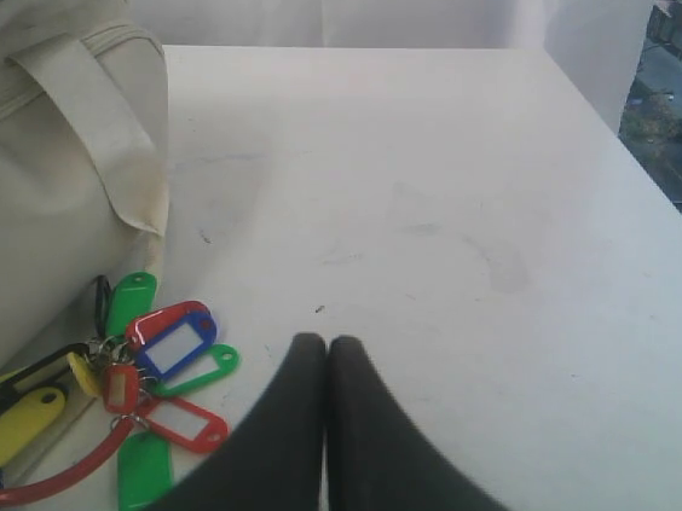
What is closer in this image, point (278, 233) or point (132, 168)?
point (132, 168)

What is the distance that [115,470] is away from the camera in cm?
27.8

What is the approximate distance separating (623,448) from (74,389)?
0.269 m

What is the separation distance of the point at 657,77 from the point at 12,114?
2442mm

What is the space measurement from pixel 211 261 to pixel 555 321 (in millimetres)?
217

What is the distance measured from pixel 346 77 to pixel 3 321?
17.07 inches

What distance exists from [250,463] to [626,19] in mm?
799

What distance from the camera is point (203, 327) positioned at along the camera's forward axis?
0.334 m

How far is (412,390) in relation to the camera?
1.039 feet

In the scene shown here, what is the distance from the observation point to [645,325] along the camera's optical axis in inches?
14.02

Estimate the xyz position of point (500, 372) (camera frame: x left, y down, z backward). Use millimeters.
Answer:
(-85, 63, -327)

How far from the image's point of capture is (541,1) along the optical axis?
0.751 metres

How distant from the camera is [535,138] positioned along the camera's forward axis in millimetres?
528

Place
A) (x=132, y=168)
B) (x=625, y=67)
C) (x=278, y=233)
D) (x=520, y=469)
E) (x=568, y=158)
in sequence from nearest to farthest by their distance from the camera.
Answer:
1. (x=520, y=469)
2. (x=132, y=168)
3. (x=278, y=233)
4. (x=568, y=158)
5. (x=625, y=67)

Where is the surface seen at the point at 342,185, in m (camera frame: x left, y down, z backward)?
(-0.001, -0.055, -0.463)

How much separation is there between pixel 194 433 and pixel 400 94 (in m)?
0.410

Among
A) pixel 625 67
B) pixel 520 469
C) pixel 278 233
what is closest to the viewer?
pixel 520 469

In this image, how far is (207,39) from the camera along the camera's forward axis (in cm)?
77.2

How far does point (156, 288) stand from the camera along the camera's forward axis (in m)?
0.342

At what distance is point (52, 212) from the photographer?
12.11 inches

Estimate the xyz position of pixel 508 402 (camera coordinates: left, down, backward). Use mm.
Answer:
(-85, 75, -312)

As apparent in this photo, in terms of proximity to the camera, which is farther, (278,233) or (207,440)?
(278,233)

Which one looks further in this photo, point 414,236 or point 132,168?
point 414,236
